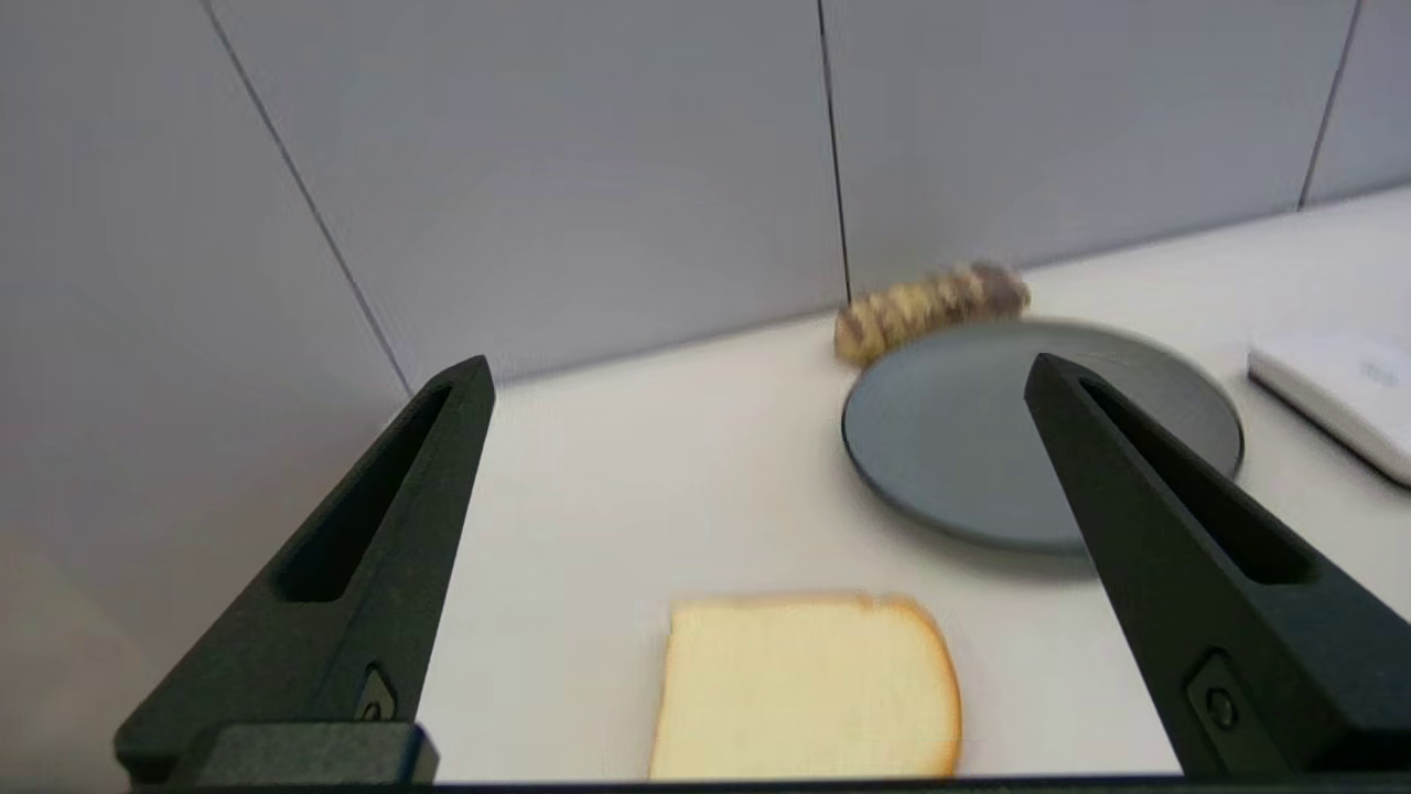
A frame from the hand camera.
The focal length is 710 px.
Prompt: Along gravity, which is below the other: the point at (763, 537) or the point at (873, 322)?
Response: point at (763, 537)

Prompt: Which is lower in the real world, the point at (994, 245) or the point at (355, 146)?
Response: point at (994, 245)

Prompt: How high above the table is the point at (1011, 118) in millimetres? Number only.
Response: 134

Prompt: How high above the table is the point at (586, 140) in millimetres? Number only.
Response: 192

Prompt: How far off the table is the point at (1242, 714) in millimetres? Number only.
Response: 238

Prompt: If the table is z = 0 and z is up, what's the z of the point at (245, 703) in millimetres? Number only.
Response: 268

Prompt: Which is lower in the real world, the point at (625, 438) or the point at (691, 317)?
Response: point at (625, 438)

